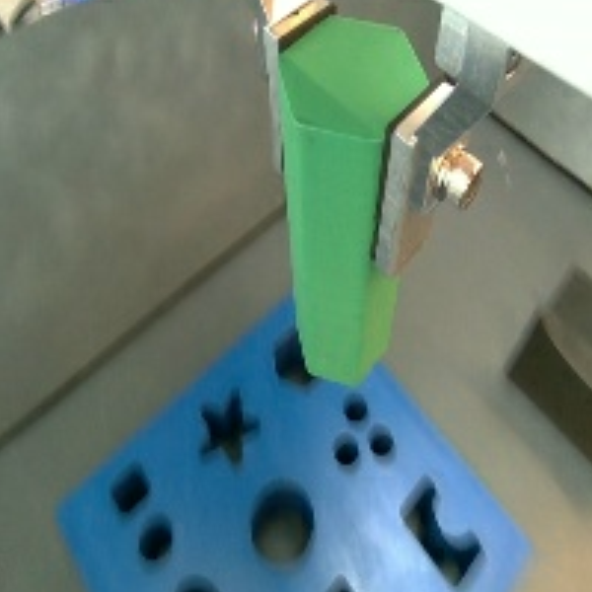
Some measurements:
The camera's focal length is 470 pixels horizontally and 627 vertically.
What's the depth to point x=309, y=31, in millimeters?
141 millimeters.
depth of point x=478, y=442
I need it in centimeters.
39.9 centimeters.
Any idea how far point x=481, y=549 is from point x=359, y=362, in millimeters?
199 millimeters.
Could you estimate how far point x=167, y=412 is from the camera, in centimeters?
35.6 centimeters.
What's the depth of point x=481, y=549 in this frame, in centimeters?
31.2 centimeters.
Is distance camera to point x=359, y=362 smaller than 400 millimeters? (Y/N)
Y.
